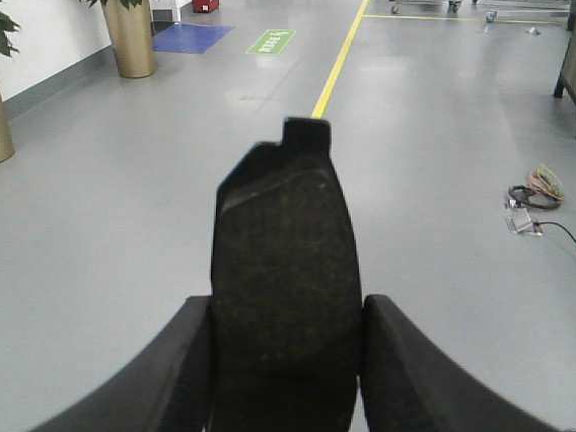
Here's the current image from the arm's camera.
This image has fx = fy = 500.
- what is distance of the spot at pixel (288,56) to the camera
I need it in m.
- It's roughly 3.80 metres from the lens.
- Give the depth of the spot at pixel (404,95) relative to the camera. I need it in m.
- The depth is 3.10 metres.
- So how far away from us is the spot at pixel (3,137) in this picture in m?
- About 2.41 metres.
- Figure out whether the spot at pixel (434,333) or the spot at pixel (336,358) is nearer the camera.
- the spot at pixel (336,358)
